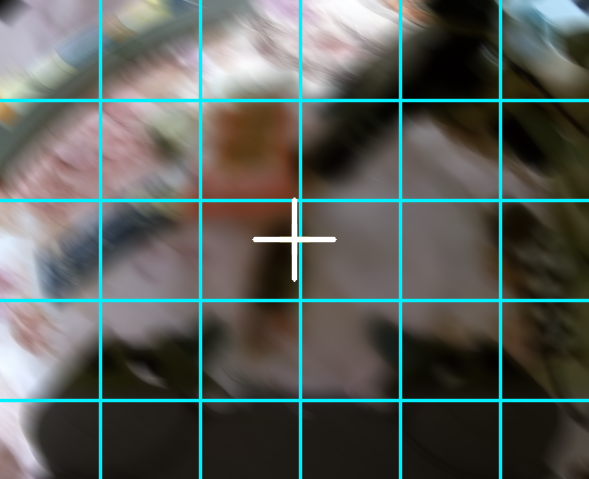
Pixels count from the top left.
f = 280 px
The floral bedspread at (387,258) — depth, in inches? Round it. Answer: 7 in.
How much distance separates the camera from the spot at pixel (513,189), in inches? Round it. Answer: 9 in.
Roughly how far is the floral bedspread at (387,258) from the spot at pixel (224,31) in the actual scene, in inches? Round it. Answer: 11 in.
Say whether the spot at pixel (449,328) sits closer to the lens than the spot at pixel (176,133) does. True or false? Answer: True.
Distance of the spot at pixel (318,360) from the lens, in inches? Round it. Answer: 6 in.
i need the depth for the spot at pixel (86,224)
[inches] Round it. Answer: 7 in.
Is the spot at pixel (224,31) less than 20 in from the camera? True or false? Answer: True.
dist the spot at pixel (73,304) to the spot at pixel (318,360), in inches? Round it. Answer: 7 in.
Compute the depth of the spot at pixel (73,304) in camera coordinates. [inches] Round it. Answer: 6 in.
